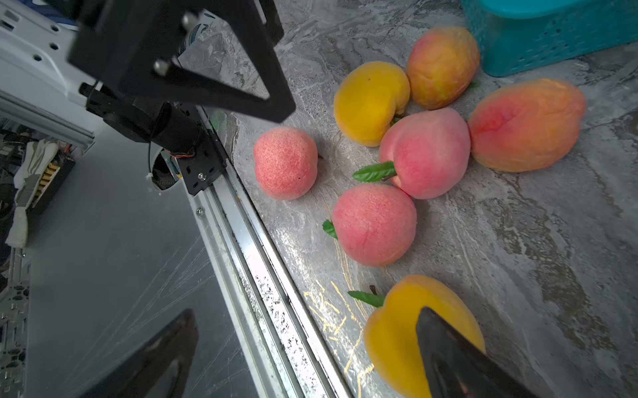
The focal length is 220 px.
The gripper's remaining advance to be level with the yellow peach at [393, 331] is 3.7 cm.
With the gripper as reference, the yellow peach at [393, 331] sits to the right.
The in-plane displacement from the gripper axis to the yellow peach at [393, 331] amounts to 5.8 cm right and 6.0 cm down.
